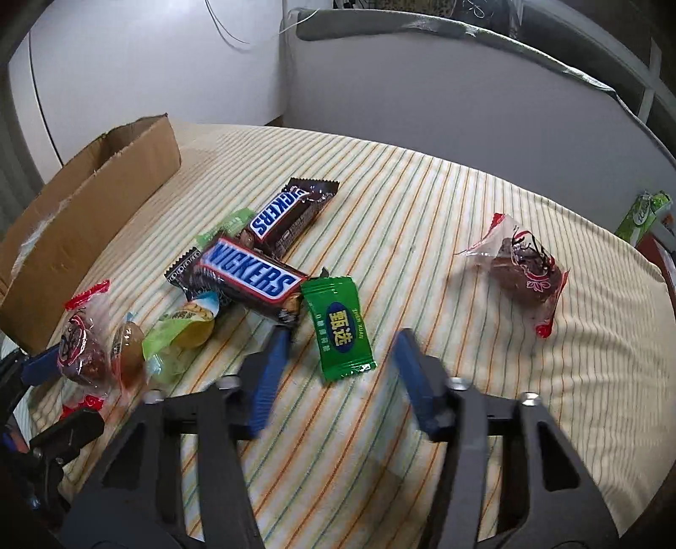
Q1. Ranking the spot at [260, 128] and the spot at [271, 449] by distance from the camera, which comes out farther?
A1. The spot at [260, 128]

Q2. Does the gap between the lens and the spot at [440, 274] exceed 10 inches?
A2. No

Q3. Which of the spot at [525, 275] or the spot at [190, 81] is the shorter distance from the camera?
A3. The spot at [525, 275]

